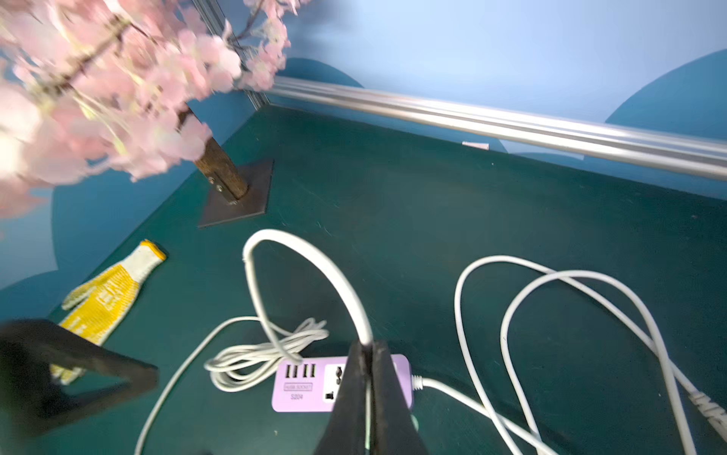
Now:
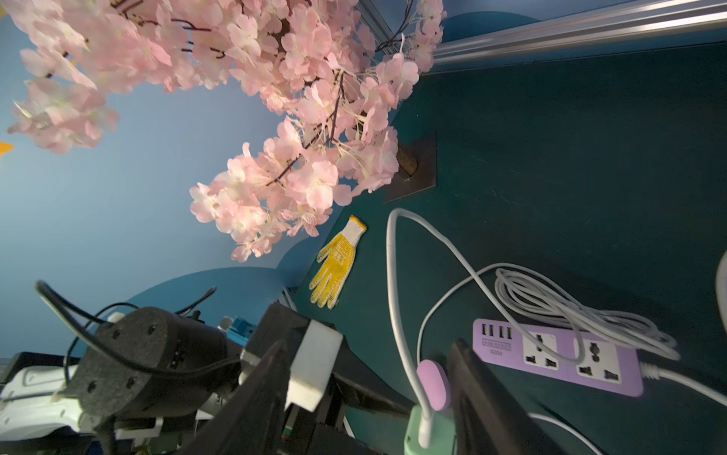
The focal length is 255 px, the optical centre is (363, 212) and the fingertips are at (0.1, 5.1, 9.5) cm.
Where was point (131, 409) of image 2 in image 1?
out of view
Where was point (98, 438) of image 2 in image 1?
out of view
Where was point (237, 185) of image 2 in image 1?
out of view
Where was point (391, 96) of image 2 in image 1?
[202, 79]
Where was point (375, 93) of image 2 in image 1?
[177, 66]
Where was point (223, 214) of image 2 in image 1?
out of view
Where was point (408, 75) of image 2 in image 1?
[228, 64]
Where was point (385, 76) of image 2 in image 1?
[195, 51]
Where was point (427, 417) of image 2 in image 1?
out of view
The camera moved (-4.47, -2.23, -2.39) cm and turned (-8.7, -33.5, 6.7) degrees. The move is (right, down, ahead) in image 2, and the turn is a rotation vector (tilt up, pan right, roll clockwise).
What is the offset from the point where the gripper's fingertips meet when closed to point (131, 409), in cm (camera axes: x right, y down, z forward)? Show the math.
Same point in image 1: out of view, so can't triangulate
Depth ≈ 14.7 cm
Right of the camera ≈ -13.4 cm
Down from the camera ≈ 10.6 cm
Offset = (right, down, depth) - fingertips = (-13.4, 10.6, 14.7) - (0.1, 5.1, 9.5) = (-13.5, 5.5, 5.2) cm
Would closing now pinch that exact spot? no
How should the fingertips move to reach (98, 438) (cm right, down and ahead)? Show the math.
Same point in image 1: out of view, so can't triangulate
Depth ≈ 14.6 cm
Right of the camera ≈ -15.1 cm
Down from the camera ≈ 12.0 cm
Offset = (right, down, depth) - fingertips = (-15.1, 12.0, 14.6) - (0.1, 5.1, 9.5) = (-15.2, 6.9, 5.1) cm
Would closing now pinch that exact spot? no
